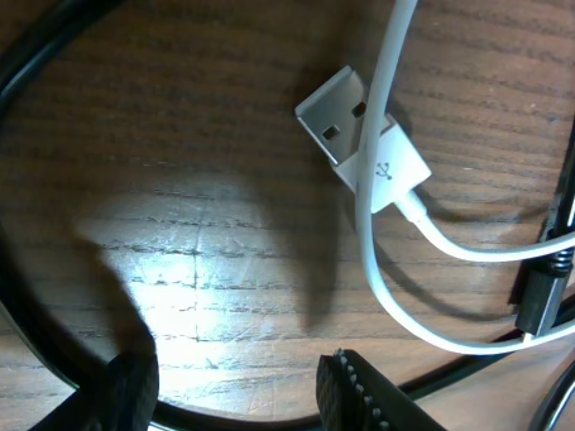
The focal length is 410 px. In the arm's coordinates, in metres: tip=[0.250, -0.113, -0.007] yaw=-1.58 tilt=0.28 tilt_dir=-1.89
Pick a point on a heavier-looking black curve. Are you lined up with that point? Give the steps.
Heavier-looking black curve: pixel (68, 18)
Spot straight below the gripper: (227, 351)
Gap right in the image ≈ -0.022 m
Gap up in the image ≈ 0.074 m
Image right, in the arm's axes = (cos(yaw), sin(yaw)) = (cos(-1.58), sin(-1.58)) = (-0.009, -1.000)
Image up, in the arm's axes = (-sin(yaw), cos(yaw)) = (1.000, -0.009)
Move = gap right · image right + gap up · image up = -0.022 · (-0.009, -1.000) + 0.074 · (1.000, -0.009) = (0.074, 0.021) m
Goal = tip + move = (0.250, -0.113) + (0.074, 0.021) = (0.324, -0.092) m
Distance to move = √(0.074² + 0.021²) = 0.077 m
Lined up (within 0.02 m)? 0.077 ≥ 0.02, so no
